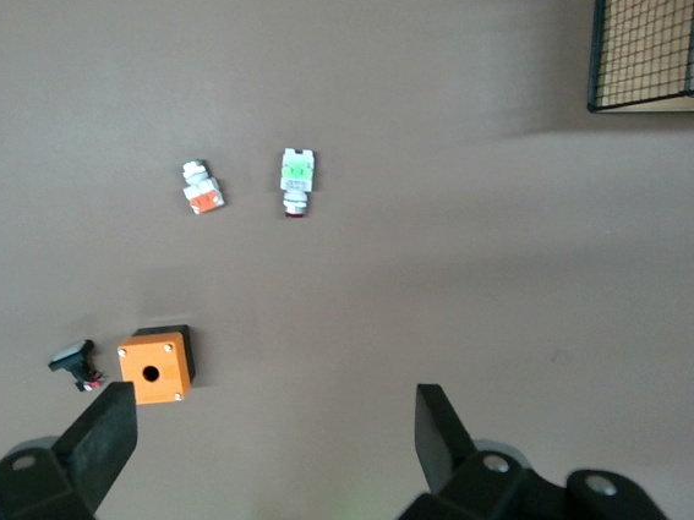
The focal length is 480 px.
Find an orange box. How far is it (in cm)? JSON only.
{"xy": [157, 360], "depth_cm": 57.8}
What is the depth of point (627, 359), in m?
0.629
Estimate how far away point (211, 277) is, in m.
0.623
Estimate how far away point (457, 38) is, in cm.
57.2
